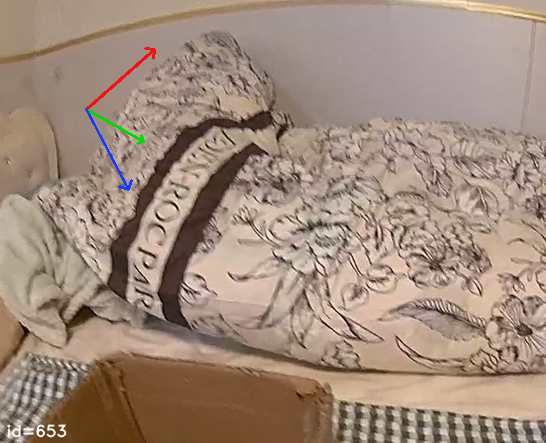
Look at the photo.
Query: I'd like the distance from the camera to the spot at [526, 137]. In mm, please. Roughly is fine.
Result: approx. 790mm
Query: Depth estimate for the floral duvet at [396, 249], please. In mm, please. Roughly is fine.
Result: approx. 576mm
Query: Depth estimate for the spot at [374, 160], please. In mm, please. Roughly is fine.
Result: approx. 730mm
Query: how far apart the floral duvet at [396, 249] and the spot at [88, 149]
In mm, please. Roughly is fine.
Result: approx. 1424mm
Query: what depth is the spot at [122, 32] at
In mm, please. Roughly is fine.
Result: approx. 1452mm
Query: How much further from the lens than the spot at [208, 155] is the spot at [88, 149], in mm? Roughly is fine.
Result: approx. 959mm
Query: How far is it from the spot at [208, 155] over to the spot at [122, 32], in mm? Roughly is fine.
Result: approx. 1060mm
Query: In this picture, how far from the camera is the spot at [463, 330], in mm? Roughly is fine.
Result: approx. 518mm
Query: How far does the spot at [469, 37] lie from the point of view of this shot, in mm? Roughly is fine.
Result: approx. 1085mm
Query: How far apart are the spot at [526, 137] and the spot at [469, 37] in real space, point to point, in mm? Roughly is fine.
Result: approx. 450mm
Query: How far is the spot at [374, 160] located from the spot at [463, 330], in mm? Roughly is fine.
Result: approx. 326mm
